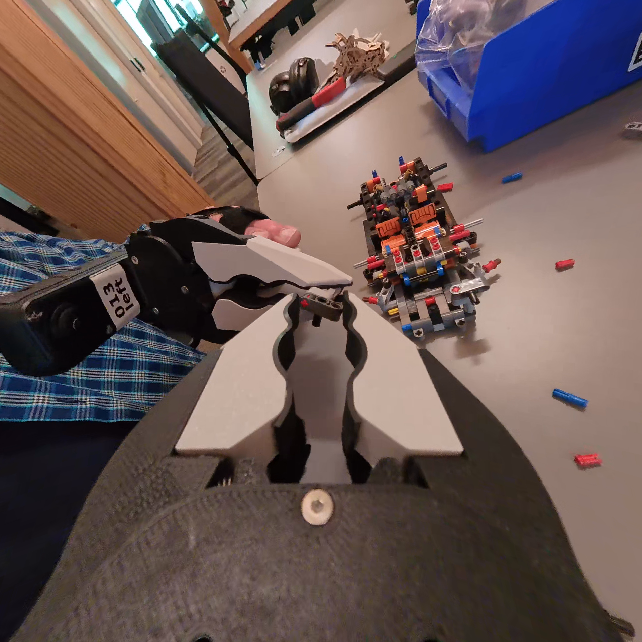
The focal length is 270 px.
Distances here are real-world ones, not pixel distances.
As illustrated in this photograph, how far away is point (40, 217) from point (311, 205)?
49.2 centimetres

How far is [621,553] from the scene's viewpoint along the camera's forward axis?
0.130m

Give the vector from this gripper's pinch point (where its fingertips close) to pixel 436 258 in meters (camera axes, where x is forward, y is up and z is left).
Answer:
(0.071, 0.037, -0.095)

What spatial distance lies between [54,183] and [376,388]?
597 millimetres

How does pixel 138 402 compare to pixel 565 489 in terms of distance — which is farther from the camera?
pixel 138 402

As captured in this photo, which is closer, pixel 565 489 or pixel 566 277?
pixel 565 489

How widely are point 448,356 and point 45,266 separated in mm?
396

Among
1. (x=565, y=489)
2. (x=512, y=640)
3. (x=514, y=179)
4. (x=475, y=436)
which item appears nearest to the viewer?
(x=512, y=640)

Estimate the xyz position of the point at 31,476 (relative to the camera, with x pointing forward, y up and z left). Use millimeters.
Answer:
(167, -97, 180)

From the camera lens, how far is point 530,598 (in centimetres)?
4.0

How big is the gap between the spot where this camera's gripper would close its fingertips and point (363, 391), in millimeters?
83

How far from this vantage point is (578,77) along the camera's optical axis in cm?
24.1

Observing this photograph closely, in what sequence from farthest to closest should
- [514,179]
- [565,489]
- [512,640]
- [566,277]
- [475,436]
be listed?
1. [514,179]
2. [566,277]
3. [565,489]
4. [475,436]
5. [512,640]

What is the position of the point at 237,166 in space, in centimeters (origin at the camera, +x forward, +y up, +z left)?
(303.7, 174.8, 93.7)

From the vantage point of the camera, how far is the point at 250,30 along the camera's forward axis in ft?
4.044

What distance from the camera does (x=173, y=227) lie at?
170mm

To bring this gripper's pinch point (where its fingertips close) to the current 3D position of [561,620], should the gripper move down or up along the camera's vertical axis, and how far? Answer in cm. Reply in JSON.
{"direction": "down", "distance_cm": 5.7}

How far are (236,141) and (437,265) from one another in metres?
4.269

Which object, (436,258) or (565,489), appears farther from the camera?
(436,258)

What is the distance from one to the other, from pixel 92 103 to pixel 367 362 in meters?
0.597

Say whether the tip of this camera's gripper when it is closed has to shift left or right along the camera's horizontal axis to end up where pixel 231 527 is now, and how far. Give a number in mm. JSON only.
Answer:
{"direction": "left", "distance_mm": 16}

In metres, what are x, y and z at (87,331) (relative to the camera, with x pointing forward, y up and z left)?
(0.156, -0.006, 0.136)

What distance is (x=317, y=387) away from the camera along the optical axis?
0.841 feet

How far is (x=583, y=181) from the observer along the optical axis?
9.02 inches

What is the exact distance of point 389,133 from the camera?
1.357ft

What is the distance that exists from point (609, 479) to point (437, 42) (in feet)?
1.413

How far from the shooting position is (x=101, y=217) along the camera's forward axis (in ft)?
1.536
